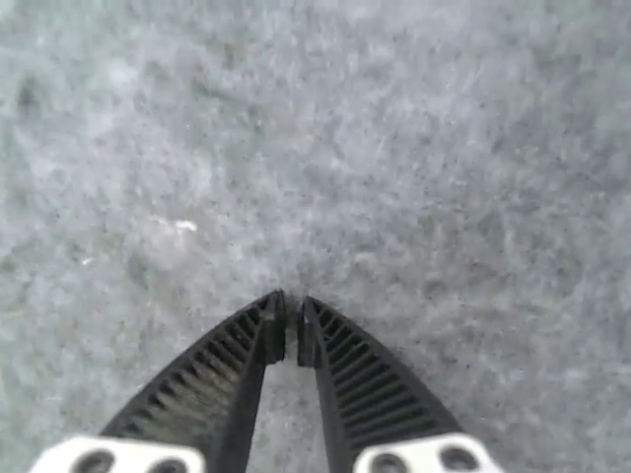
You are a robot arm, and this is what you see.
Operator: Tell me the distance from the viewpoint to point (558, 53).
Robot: I'd estimate 116mm.
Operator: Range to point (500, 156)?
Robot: Somewhere near 119mm.
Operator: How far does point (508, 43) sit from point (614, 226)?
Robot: I'd say 56mm.
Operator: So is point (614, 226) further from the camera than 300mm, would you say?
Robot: No
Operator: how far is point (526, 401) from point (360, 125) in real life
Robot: About 89mm.
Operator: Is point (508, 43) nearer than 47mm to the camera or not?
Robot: No
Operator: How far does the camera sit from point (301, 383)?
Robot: It's about 124mm away.
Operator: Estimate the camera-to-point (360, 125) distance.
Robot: Maybe 118mm.
